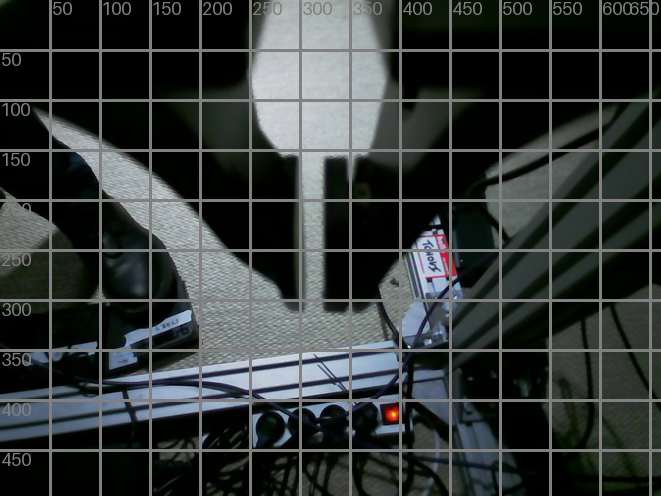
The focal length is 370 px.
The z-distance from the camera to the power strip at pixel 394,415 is 20.0 inches.
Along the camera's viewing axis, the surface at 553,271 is 10.5 inches out.
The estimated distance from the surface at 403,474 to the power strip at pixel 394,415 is 2.9 inches.
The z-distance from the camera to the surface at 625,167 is 7.6 inches.
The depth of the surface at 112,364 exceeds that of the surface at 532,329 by 7.5 inches.
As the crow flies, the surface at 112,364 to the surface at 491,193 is 28.4 inches.
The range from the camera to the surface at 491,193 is 29.2 inches.
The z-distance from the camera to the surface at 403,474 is 19.6 inches.
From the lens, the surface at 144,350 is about 21.3 inches away.
